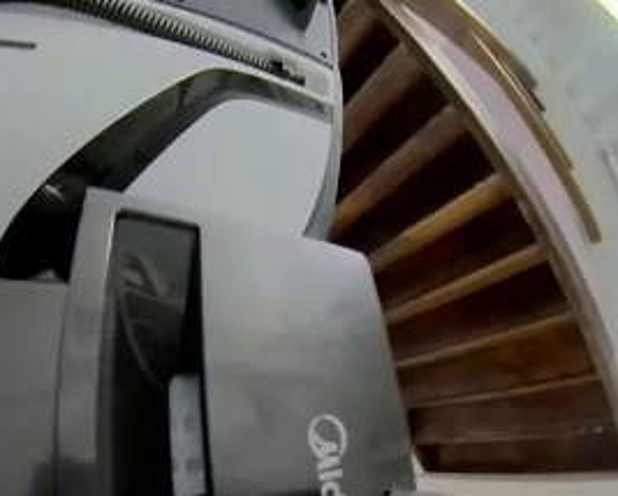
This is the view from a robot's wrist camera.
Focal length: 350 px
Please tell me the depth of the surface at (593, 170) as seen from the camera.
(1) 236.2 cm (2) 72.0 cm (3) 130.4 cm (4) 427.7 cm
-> (3) 130.4 cm
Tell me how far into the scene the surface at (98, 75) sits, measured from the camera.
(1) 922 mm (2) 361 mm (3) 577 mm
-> (2) 361 mm
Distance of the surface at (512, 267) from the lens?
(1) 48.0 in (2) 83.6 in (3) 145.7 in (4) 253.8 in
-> (1) 48.0 in
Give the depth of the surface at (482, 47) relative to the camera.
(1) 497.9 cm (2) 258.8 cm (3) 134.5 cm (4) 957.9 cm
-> (3) 134.5 cm
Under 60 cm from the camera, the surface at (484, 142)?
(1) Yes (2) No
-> (2) No
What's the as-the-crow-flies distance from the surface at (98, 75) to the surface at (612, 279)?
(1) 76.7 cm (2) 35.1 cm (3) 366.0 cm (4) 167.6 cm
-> (4) 167.6 cm
